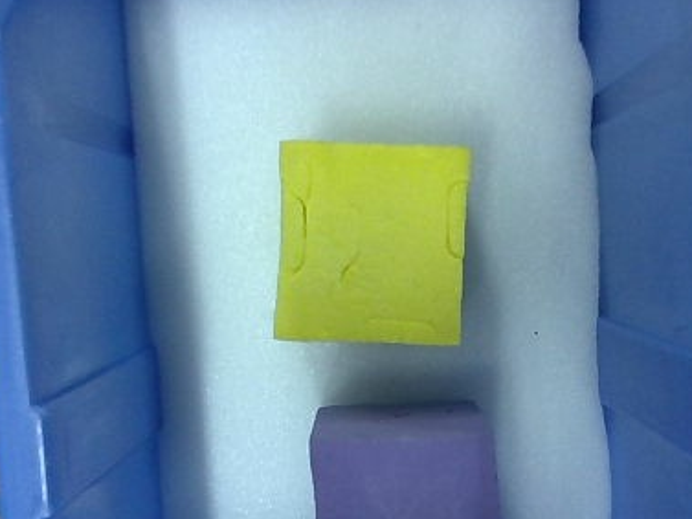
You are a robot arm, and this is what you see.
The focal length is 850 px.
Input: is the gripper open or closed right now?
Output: Can't tell, no gripper fingers are visible in the frame.
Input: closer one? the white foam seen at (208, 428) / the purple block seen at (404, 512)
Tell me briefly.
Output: Should be the purple block.
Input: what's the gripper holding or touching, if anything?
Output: Nothing is seen being held or touched, as the gripper itself is out of view.
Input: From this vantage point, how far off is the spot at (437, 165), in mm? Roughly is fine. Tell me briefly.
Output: Roughly 272 millimeters.
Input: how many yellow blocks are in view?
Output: There is one yellow block.
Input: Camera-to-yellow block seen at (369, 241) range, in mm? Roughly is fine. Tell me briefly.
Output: Roughly 273 millimeters from the viewpoint.
